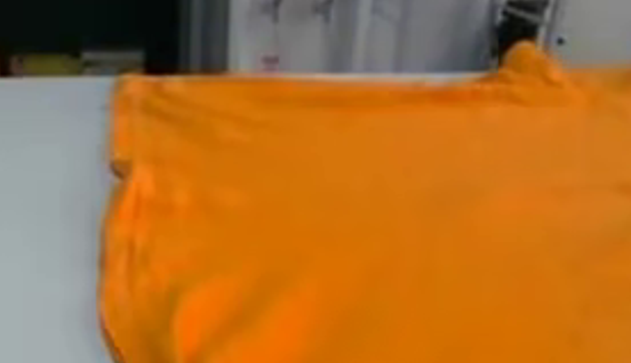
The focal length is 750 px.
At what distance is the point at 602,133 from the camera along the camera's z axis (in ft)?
1.812

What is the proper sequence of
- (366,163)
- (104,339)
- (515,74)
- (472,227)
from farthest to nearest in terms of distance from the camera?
(515,74), (366,163), (472,227), (104,339)

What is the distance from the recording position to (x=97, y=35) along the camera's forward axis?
1.811 m

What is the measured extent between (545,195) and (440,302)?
0.145m

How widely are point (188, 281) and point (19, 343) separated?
0.076 meters

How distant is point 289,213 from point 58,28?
5.129 feet

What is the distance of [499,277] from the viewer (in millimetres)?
350

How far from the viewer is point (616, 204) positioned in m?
0.435

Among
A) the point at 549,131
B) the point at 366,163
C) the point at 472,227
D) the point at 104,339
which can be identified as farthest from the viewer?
the point at 549,131

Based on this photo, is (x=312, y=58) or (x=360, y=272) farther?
(x=312, y=58)

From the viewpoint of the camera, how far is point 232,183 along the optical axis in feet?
1.363

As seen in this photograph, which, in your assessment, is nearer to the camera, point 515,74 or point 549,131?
point 549,131

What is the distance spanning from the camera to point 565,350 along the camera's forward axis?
299 mm

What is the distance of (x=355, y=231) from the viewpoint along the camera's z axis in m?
0.377

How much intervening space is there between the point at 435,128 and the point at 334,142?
0.083 m

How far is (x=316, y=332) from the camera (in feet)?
0.954

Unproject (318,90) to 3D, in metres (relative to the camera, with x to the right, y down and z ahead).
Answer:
(0.000, -0.066, 0.577)

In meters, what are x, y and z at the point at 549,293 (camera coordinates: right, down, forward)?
(0.098, 0.049, 0.341)

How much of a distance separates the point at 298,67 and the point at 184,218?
1.314m

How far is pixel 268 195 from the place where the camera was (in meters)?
0.407

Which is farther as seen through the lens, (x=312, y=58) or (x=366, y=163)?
(x=312, y=58)

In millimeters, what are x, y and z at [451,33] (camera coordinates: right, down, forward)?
(340, -379, 2125)

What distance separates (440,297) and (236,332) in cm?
9.4
